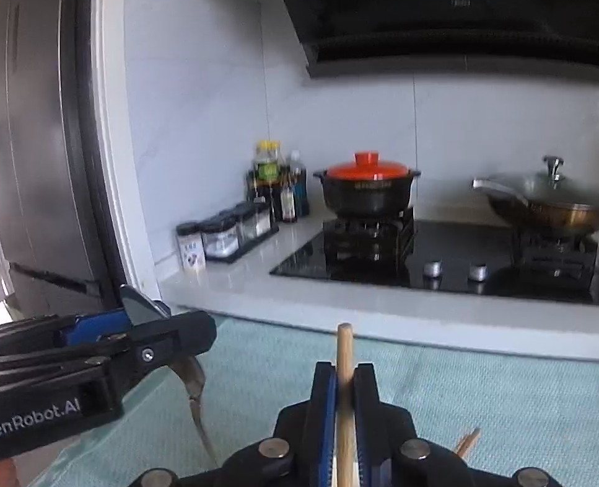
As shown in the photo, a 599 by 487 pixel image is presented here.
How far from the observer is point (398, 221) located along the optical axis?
86.0 cm

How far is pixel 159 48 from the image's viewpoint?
763mm

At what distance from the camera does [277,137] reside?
123.0cm

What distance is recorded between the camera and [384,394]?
1.660 ft

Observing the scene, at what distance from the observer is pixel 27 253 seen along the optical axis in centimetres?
108.7

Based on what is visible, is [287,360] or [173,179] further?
[173,179]

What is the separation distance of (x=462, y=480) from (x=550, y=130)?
1.092 meters

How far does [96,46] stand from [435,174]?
0.940 meters

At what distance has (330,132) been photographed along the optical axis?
3.780 feet

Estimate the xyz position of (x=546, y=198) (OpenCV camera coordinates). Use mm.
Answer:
(451, -91, 597)

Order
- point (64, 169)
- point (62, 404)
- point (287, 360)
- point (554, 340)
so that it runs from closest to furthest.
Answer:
1. point (62, 404)
2. point (554, 340)
3. point (287, 360)
4. point (64, 169)

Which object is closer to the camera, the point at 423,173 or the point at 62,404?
the point at 62,404

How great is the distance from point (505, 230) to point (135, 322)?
981 millimetres

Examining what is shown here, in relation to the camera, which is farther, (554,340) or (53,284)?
(53,284)

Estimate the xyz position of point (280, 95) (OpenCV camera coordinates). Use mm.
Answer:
(-71, -482, 1181)

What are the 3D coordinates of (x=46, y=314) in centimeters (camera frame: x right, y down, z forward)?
(-93.6, 23.4, 116.0)

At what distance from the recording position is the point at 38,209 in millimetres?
940

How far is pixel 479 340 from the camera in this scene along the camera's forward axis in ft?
1.774

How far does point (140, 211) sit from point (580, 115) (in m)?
1.142

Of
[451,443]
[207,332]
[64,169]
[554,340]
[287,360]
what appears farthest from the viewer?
[64,169]

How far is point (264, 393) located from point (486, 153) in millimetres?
865

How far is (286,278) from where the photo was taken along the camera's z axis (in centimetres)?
78.2

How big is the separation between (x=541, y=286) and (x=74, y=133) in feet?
3.386
